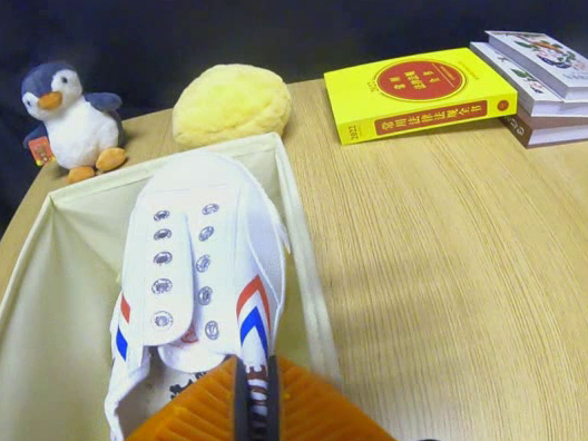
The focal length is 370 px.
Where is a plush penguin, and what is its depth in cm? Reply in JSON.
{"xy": [74, 118], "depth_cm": 52.5}
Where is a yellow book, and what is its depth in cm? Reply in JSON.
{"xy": [417, 94], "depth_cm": 45.0}
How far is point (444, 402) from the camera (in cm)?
22.4
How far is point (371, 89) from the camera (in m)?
0.49
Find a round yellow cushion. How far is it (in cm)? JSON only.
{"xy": [229, 105], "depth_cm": 44.5}
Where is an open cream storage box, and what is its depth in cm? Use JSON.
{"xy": [35, 331], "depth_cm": 21.9}
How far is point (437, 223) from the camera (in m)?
0.36
